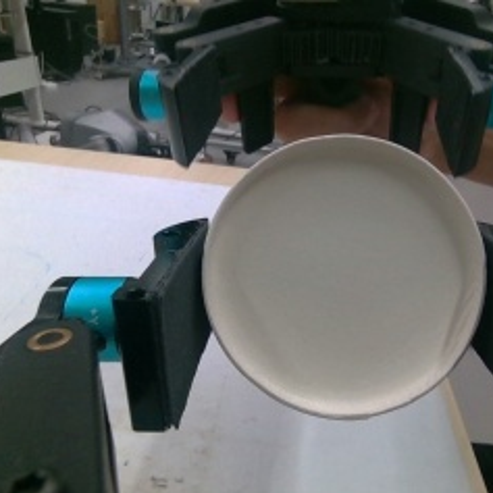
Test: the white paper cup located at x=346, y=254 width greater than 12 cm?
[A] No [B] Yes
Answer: A
